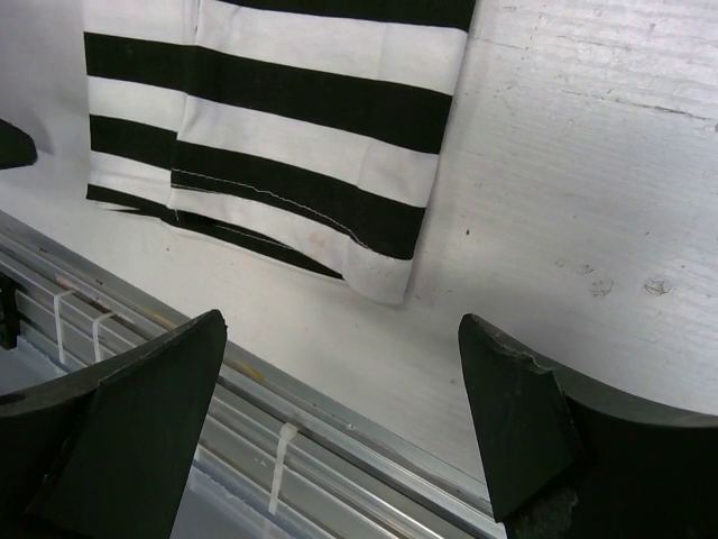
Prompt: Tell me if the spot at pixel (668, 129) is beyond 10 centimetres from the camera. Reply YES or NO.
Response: YES.

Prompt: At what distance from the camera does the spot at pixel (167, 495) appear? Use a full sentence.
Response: The camera sees the spot at pixel (167, 495) at a depth of 10.7 centimetres.

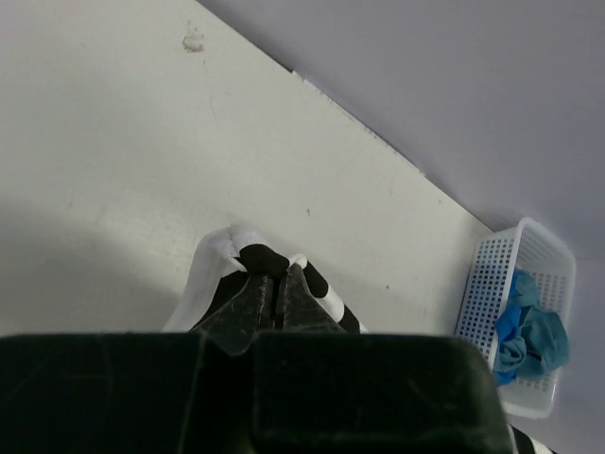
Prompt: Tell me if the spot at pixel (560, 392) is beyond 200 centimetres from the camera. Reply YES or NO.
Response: NO.

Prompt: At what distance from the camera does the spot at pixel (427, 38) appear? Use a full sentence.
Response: The camera sees the spot at pixel (427, 38) at a depth of 41.0 centimetres.

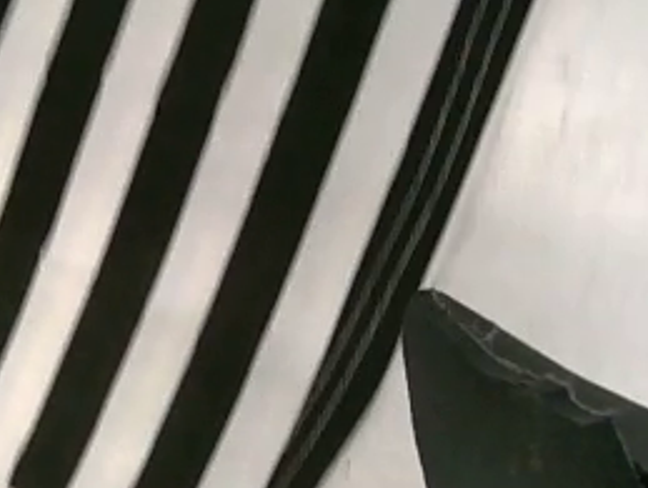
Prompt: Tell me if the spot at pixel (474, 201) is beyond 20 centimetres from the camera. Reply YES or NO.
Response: YES.

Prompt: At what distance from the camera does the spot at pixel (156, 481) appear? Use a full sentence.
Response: The camera sees the spot at pixel (156, 481) at a depth of 31.4 centimetres.

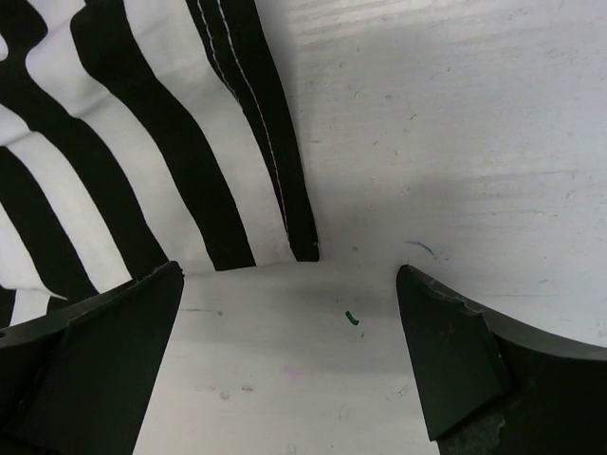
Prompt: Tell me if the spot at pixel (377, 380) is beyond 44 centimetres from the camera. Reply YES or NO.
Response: NO.

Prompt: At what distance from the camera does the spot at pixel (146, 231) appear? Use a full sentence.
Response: The camera sees the spot at pixel (146, 231) at a depth of 16.3 centimetres.

